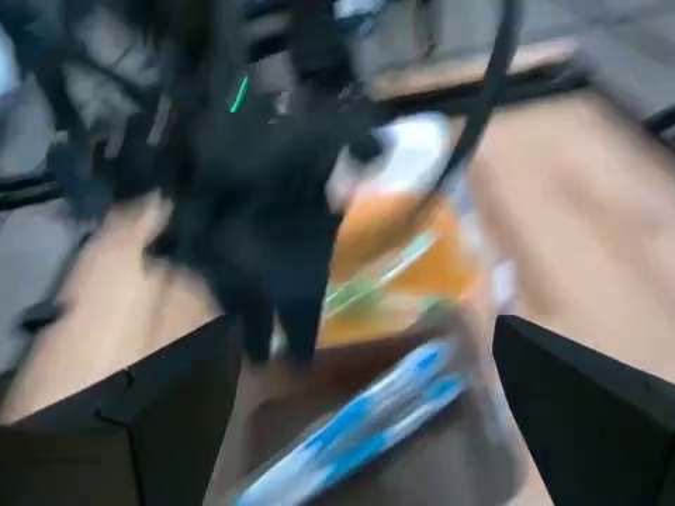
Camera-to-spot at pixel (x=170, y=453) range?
~2.7in
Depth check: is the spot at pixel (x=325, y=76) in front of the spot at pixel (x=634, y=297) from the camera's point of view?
no
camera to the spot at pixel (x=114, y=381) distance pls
~2.7in
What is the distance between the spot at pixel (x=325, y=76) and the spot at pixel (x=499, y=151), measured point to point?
~9.8in
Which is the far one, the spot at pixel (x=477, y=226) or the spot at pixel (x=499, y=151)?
the spot at pixel (x=499, y=151)
